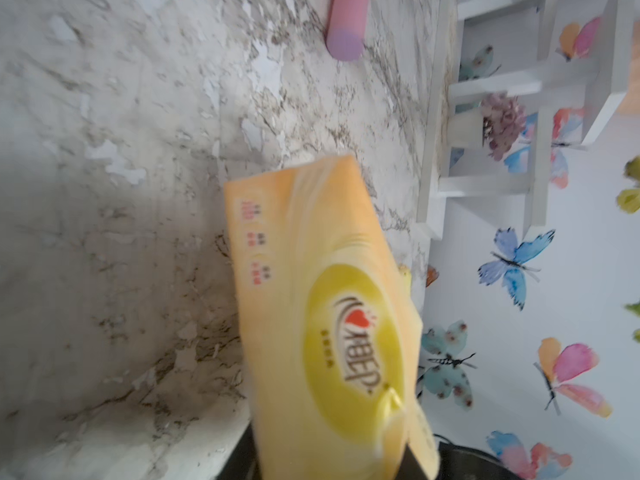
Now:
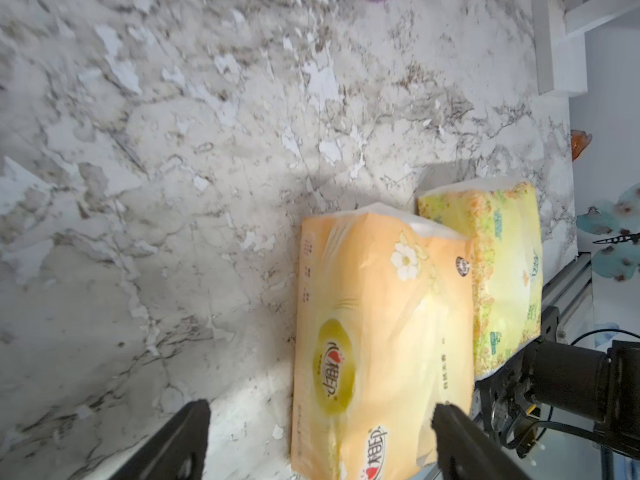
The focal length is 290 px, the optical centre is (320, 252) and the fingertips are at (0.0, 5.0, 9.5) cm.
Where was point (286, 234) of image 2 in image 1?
[165, 181]
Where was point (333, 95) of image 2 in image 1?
[273, 90]
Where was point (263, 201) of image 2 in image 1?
[148, 122]
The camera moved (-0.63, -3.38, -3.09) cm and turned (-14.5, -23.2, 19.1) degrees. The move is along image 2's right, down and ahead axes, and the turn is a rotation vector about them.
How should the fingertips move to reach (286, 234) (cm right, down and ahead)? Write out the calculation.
In image 1: (165, 181)
Lens distortion: small
Corrected for the turn = (165, 181) rotated by (14.5, 23.2, -19.1) degrees = (263, 147)
Disparity in y = 147 - 234 = -87 px
Pixels from centre = 147 - 252 = -105 px
Depth = (focal length · move down - pixels from centre · move ahead) / disparity = (290 · (-3.38) - (-105) · (-3.09)) / (-87) = (-980.2 - 324.45) / (-87) = -1304.65 / (-87) = 15.0 cm
Right of the camera = (x - centre x) · depth / focal length = (286 - 320) · 15.0 / 290 = -1.8 cm
Down from the camera = (y - centre y) · depth / focal length = (234 - 252) · 15.0 / 290 = -0.9 cm
Offset = (right, down, depth) - fingertips = (-1.8, -0.9, 15.0) - (0.0, 5.0, 9.5) = (-1.8, -5.9, 5.5) cm
Would closing now pinch that exact spot? no
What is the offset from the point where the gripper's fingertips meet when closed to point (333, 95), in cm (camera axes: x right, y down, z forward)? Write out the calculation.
In image 1: (273, 90)
Lens distortion: small
Corrected for the turn = (273, 90) rotated by (14.5, 23.2, -19.1) degrees = (319, -8)
Disparity in y = -8 - 95 = -103 px
Pixels from centre = -8 - 252 = -260 px
Depth = (focal length · move down - pixels from centre · move ahead) / disparity = (290 · (-3.38) - (-260) · (-3.09)) / (-103) = (-980.2 - 803.4) / (-103) = -1783.6 / (-103) = 17.3 cm
Right of the camera ≈ 0.8 cm
Down from the camera ≈ -8.8 cm
Offset = (right, down, depth) - fingertips = (0.8, -8.8, 17.3) - (0.0, 5.0, 9.5) = (0.8, -13.8, 7.8) cm
Would closing now pinch that exact spot? no
